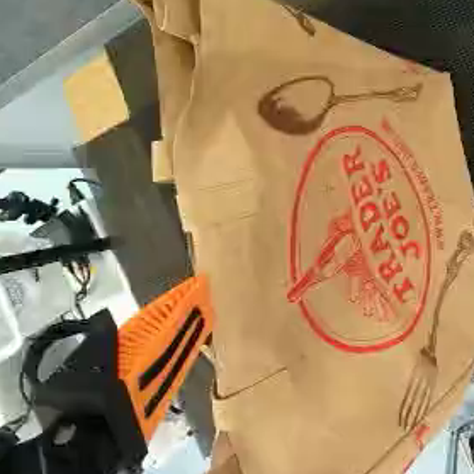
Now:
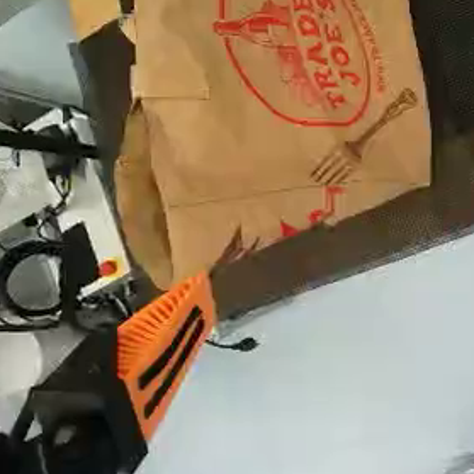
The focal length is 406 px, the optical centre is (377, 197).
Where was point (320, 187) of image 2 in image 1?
[409, 433]
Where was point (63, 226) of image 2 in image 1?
[87, 311]
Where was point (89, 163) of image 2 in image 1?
[108, 254]
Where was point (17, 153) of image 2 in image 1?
[36, 269]
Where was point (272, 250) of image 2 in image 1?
hidden
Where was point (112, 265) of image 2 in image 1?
hidden
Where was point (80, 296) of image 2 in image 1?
hidden
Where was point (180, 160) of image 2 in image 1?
out of view
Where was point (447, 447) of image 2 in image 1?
out of view
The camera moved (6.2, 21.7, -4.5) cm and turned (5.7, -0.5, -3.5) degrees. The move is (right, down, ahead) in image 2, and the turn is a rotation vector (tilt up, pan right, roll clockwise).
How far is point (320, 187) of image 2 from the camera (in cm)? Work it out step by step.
Match in image 1: (409, 433)
Lens distortion: small
Without the rotation = (409, 433) rotated by (-5.7, 0.5, 3.5) degrees = (398, 492)
Disparity in y = 492 − 187 = 305 px
Pixels from centre = 492 − 197 = 295 px
Depth = (focal length × move down − pixels from centre × move ahead) / disparity = (406 × 21.7 − 295 × (-4.5)) / 305 = (8810.2 − (-1327.5)) / 305 = 10137.7 / 305 = 33.2 cm
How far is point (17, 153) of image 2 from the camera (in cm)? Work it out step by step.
Match in image 1: (36, 269)
Lens distortion: too large to triangulate
Depth ≈ 66.9 cm
